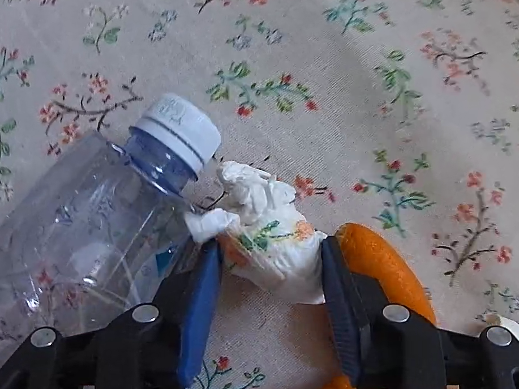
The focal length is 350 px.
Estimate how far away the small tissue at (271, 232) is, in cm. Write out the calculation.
Real size ≈ 3.1 cm
Opposite edges: (241, 276), (292, 203)
Size in pixels = sqrt((292 - 241)^2 + (276 - 203)^2) = 89 px
Depth = focal length * real size / size in pixels = 350 * 3.1 / 89 = 12.2 cm
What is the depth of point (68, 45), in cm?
16.6
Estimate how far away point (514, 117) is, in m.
0.183
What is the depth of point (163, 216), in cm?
13.8
